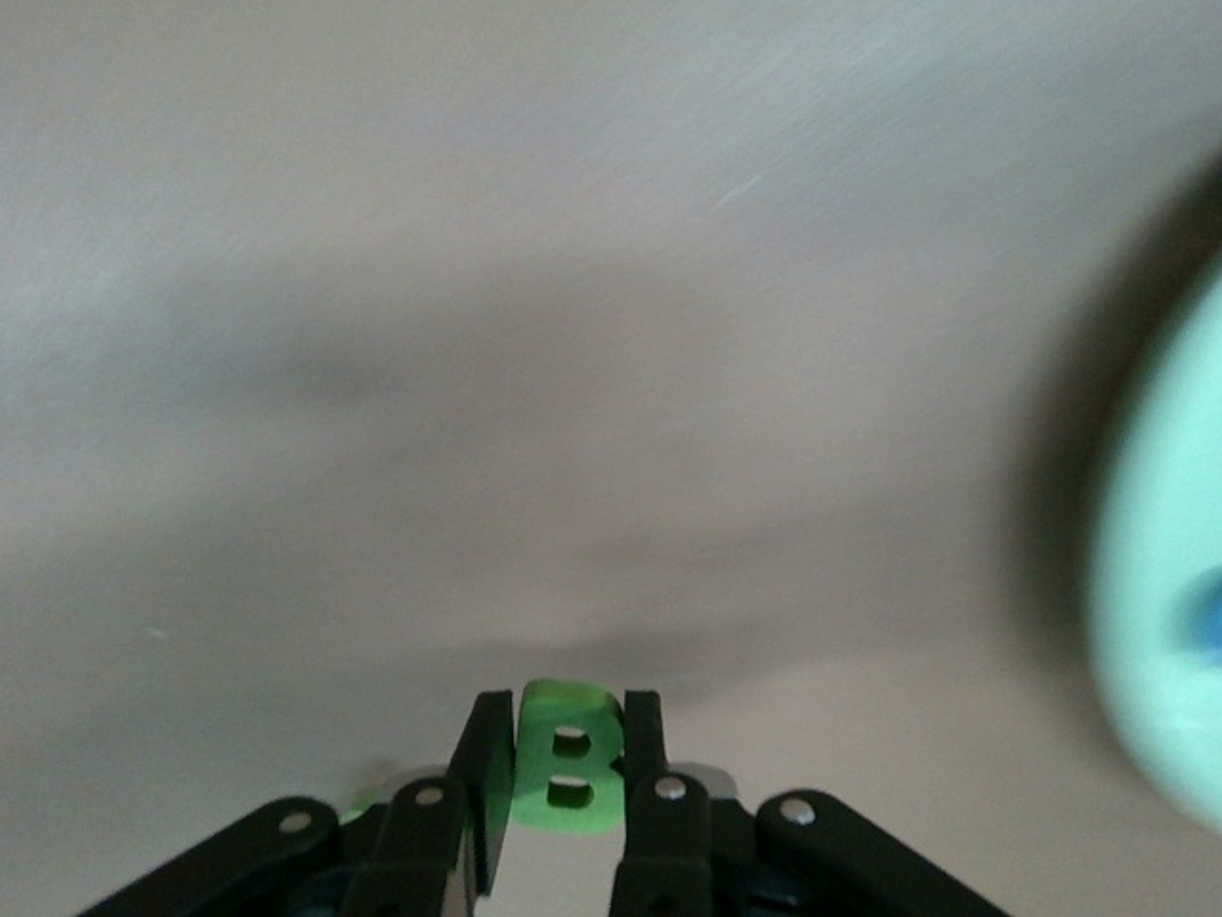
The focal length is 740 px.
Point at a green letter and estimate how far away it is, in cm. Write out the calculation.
Position in the image: (568, 767)
Opposite edges: (565, 832), (577, 682)
Size in the image = sqrt((577 - 565)**2 + (832 - 682)**2) = 150 px
Real size ~ 3.0 cm
Depth = focal length * real size / size in the image = 740 * 3.0 / 150 = 14.8 cm
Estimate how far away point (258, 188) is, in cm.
15.6
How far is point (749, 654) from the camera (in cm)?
19.4
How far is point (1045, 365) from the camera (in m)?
0.17
